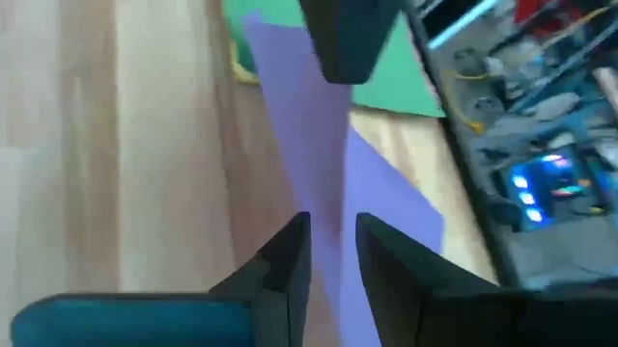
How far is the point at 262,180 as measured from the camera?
24.6 cm

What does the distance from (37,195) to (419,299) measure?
194mm

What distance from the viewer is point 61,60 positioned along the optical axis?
19.4 centimetres

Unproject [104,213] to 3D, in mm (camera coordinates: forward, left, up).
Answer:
(177, 117, -22)

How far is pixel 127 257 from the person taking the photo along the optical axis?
0.176 meters

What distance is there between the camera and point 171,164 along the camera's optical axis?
0.688 ft

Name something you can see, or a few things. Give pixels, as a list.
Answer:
- raised sheet (324, 165)

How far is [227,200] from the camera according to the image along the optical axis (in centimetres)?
22.3

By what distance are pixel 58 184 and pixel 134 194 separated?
0.123 ft

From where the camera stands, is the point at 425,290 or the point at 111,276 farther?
the point at 111,276

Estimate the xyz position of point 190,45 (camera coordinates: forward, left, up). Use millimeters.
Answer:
(254, 97, 106)

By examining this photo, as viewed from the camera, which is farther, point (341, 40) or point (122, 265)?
point (122, 265)

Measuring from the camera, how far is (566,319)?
0.035 m

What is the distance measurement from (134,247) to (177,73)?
13.2 cm

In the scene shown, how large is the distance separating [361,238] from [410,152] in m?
0.307

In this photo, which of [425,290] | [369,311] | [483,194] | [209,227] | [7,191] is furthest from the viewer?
[483,194]

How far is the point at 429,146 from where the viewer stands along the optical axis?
41.2 cm

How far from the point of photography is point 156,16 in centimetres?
24.5
